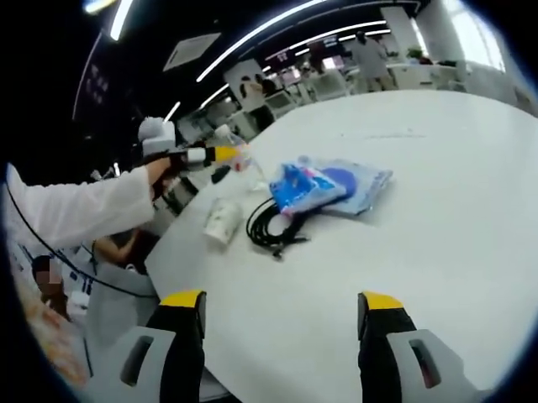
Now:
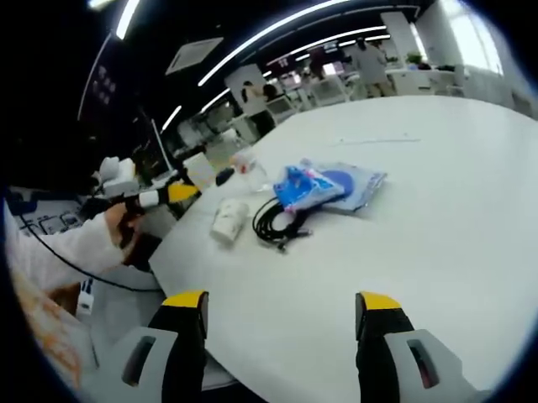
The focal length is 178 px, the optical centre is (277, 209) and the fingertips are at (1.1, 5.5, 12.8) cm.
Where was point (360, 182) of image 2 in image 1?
[363, 181]
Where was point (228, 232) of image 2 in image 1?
[220, 236]
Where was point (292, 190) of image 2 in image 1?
[289, 189]
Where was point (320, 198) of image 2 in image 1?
[320, 200]
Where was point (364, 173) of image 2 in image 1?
[367, 171]
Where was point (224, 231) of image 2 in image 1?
[216, 234]
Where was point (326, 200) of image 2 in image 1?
[326, 202]
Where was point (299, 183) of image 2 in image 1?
[297, 182]
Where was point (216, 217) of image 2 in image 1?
[209, 220]
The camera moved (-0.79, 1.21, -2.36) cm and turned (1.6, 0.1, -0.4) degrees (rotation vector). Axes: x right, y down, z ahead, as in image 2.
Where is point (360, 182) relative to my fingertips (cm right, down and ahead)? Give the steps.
Same point in image 1: (363, 181)
Lens distortion: small
With the camera's turn undone = (363, 181) rotated by (-1.6, -0.1, 0.4) degrees = (362, 187)
Disparity in y = 187 - 182 = 5 px, too small to triangulate
Depth ≈ 29.9 cm
Right of the camera ≈ 15.1 cm
Down from the camera ≈ -5.0 cm
From the fingertips = (right, down, depth) - fingertips = (15.1, -5.0, 29.9) - (1.1, 5.5, 12.8) = (14.0, -10.5, 17.1) cm
Between the fingers? no
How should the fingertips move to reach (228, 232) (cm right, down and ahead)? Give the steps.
Same point in image 1: (220, 236)
Lens distortion: small
With the camera's turn undone = (220, 236) rotated by (-1.6, -0.1, 0.4) degrees = (219, 241)
Disparity in x = 219 - 228 = -9 px, too small to triangulate
Depth ≈ 33.3 cm
Right of the camera ≈ -9.6 cm
Down from the camera ≈ 4.5 cm
From the fingertips = (right, down, depth) - fingertips = (-9.6, 4.5, 33.3) - (1.1, 5.5, 12.8) = (-10.7, -1.0, 20.5) cm
Between the fingers? no
